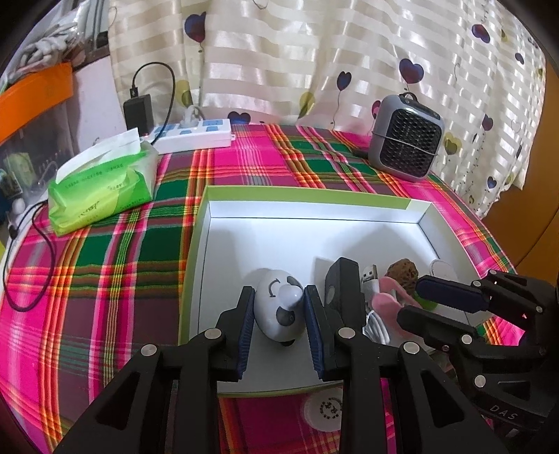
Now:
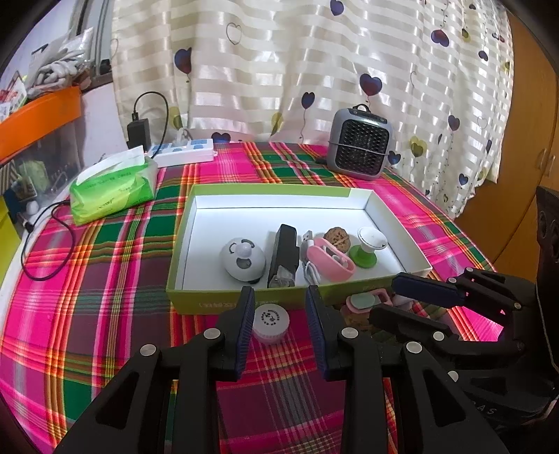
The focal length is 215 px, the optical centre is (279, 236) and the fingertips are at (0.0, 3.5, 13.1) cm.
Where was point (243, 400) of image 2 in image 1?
out of view
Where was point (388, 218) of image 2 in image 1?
[449, 240]
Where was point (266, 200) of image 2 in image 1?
[307, 210]
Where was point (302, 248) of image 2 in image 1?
[367, 294]
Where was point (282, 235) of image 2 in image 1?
[342, 275]
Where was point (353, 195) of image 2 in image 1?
[411, 208]
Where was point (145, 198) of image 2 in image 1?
[141, 200]
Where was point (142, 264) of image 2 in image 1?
[136, 307]
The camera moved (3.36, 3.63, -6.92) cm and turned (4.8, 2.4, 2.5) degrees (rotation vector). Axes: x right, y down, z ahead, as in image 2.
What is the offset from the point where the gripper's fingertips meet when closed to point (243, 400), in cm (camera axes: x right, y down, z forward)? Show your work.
Match in image 1: out of view, so can't triangulate
Estimated depth ≈ 11.2 cm
Right of the camera ≈ -2.4 cm
Down from the camera ≈ 10.9 cm
From the fingertips = (right, down, depth) − fingertips = (-2.4, 10.9, 11.2) − (0.0, 3.5, 13.1) = (-2.4, 7.4, -1.9) cm
If I closed now, would that point be between the fingertips? no
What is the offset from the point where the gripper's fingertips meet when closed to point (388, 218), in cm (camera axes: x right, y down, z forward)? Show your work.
Match in image 1: (449, 240)
Lens distortion: too large to triangulate
Estimated depth ≈ 24.9 cm
Right of the camera ≈ 13.8 cm
Down from the camera ≈ -2.4 cm
From the fingertips = (right, down, depth) − fingertips = (13.8, -2.4, 24.9) − (0.0, 3.5, 13.1) = (13.8, -5.9, 11.8) cm
If I closed now, would that point be between the fingertips? no
